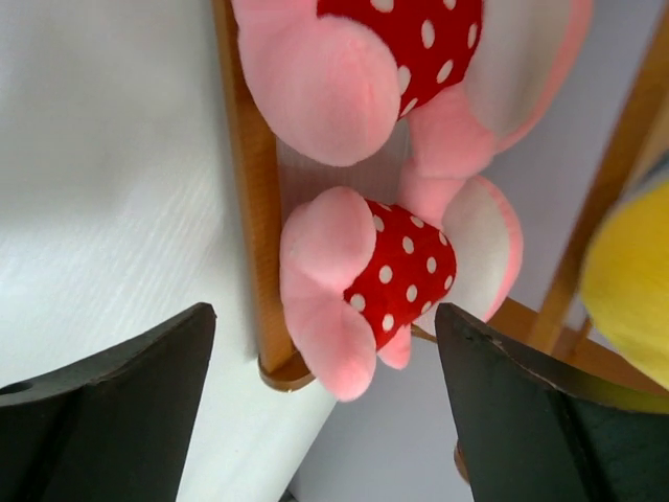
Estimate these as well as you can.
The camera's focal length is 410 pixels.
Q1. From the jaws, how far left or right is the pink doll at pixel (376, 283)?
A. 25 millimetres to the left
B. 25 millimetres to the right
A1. B.

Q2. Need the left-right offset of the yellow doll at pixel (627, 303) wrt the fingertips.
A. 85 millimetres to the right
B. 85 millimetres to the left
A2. A.

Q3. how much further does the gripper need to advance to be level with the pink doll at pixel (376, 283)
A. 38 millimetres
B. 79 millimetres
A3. A.

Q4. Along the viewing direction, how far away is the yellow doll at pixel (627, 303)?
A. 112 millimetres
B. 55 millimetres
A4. A.

